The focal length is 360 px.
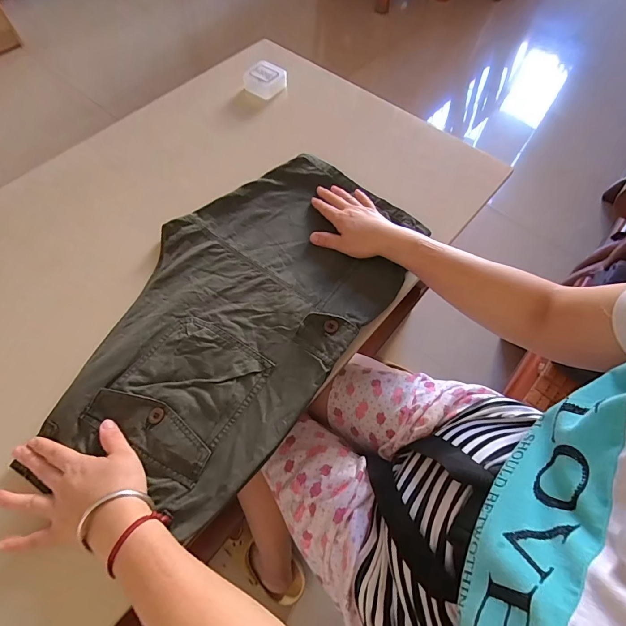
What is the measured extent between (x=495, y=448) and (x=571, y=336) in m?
0.13

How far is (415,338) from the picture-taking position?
100.3 cm

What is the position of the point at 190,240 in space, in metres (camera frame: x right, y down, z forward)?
(-0.176, -0.105, 0.515)

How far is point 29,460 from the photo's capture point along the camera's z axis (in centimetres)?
37.5

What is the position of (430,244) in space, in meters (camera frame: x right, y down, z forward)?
(0.147, -0.086, 0.446)

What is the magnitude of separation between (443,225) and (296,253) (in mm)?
728

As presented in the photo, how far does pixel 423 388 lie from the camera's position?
1.647ft

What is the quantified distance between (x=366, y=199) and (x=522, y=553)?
18.22 inches

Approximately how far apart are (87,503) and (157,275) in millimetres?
273

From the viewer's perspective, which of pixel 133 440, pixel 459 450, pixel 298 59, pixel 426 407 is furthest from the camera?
pixel 298 59

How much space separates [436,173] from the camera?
920 millimetres

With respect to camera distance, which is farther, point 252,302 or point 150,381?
point 252,302

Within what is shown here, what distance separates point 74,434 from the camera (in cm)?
38.8

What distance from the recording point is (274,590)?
71.5 cm

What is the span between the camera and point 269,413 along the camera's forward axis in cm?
39.8

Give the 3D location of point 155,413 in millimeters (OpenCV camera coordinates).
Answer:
(-177, 113, 401)

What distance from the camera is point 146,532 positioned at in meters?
0.31

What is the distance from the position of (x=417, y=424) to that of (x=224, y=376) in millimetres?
253

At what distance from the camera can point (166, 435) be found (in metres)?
0.39

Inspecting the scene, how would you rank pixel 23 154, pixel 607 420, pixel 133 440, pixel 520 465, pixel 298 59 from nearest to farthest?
1. pixel 607 420
2. pixel 520 465
3. pixel 133 440
4. pixel 298 59
5. pixel 23 154

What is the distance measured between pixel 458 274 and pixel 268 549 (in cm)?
59.8

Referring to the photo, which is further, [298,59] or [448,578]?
[298,59]

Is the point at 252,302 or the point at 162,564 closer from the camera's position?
the point at 162,564
